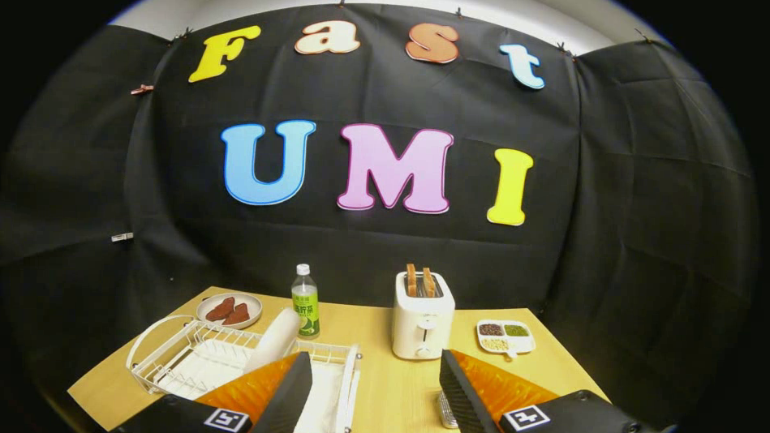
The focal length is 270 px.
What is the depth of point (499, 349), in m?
0.548
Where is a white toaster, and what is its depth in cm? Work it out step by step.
Location: (423, 313)
Edge pixels: (393, 314), (452, 317)
Size in the image = √((452 - 393)² + (317 - 314)²) = 59 px
True size ≈ 11.9 cm
Distance = focal length · true size / size in the image = 270 · 11.9 / 59 = 54.5 cm
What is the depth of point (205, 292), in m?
0.748
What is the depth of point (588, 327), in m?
0.746
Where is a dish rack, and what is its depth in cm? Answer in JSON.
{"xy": [195, 362], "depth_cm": 41.4}
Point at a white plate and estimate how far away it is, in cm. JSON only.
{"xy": [209, 303], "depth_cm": 64.0}
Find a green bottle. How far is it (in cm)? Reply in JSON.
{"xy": [303, 289], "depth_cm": 55.9}
